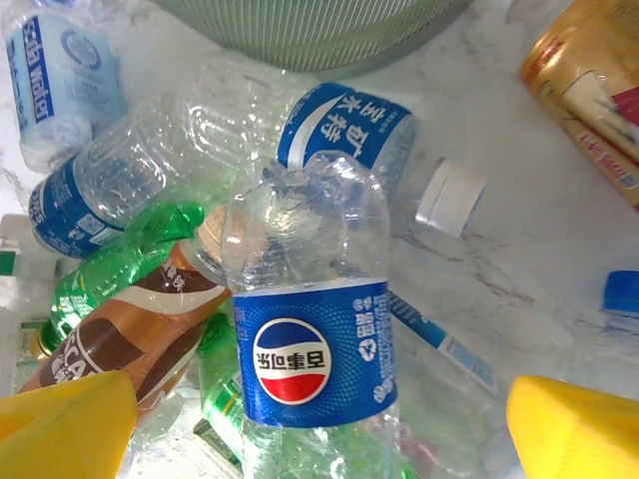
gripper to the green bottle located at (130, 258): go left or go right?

left

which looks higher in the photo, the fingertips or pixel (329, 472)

the fingertips

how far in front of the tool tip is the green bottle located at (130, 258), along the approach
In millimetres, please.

123 millimetres

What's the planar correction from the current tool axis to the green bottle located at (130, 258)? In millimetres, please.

107 millimetres left, then 27 millimetres down

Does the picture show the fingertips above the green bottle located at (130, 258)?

no

